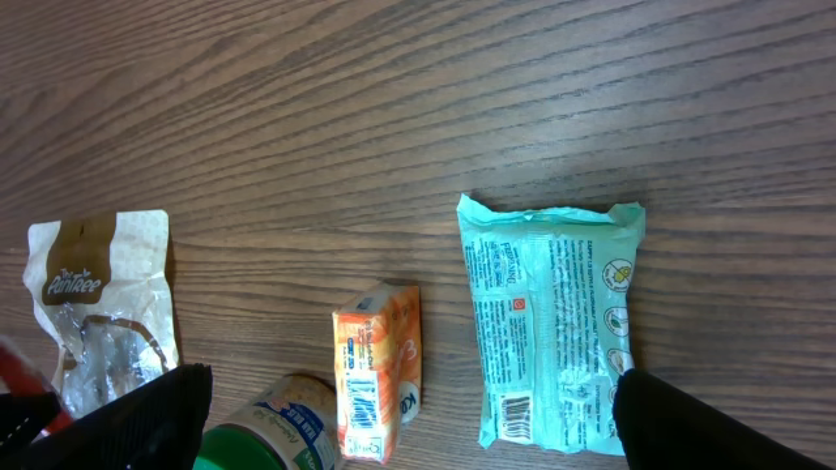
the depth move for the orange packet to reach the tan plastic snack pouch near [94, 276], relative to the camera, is farther
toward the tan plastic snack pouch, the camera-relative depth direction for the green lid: farther
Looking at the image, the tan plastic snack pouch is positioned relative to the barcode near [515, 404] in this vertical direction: up.
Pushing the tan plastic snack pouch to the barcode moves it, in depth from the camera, closer
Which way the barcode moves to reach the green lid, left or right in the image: left.
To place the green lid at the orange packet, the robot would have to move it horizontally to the right in the image.
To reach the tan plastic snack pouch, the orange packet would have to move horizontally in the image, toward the left.
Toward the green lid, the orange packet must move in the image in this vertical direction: down.
